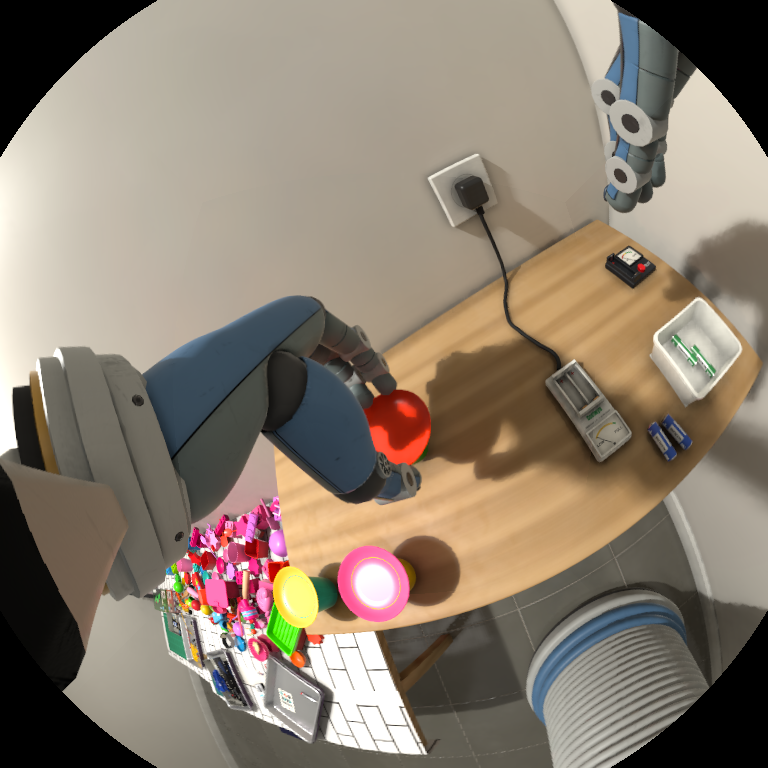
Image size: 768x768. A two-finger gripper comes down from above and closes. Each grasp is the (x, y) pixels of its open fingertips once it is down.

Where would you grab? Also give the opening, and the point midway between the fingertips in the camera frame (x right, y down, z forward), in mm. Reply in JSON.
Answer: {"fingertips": [[602, 261], [647, 286]], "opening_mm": 89, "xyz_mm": [377, -173, 275]}

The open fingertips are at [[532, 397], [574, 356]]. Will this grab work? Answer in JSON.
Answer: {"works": false, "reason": "off_balance"}

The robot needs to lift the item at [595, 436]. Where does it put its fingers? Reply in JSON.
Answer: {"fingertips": [[564, 426], [609, 392]]}

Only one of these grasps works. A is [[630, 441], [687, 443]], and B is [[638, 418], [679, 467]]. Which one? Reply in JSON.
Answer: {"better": "B", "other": "blocked"}

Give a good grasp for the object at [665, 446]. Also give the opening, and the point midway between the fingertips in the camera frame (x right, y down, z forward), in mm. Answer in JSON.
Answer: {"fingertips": [[641, 414], [676, 472]], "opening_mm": 84, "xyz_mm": [309, 66, 181]}

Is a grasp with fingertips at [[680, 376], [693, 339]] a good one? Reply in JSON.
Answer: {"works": true}

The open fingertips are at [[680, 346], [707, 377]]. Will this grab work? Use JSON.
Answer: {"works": false, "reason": "too_narrow"}

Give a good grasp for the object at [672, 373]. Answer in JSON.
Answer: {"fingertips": [[690, 377], [694, 343]]}

